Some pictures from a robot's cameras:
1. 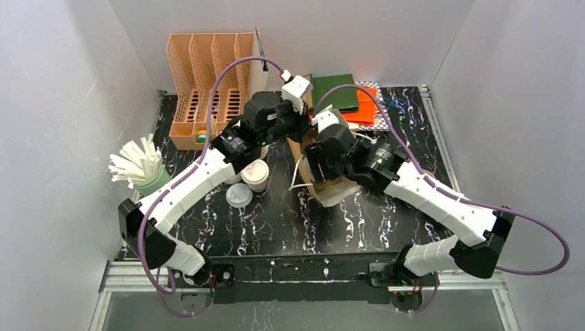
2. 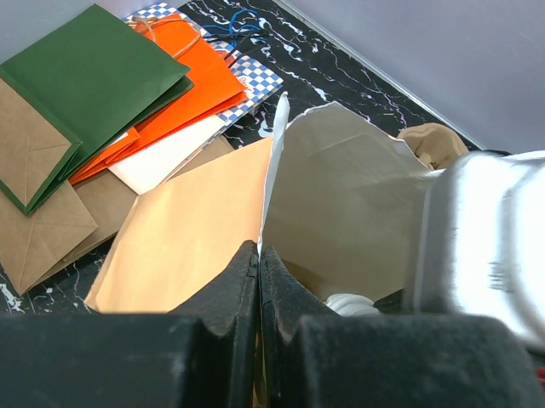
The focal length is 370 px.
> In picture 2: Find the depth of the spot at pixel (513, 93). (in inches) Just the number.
22.8
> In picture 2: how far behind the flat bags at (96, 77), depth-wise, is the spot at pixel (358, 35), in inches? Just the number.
8.7
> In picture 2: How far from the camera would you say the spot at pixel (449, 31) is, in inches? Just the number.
23.0
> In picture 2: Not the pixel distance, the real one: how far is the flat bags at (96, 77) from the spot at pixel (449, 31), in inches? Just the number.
20.8
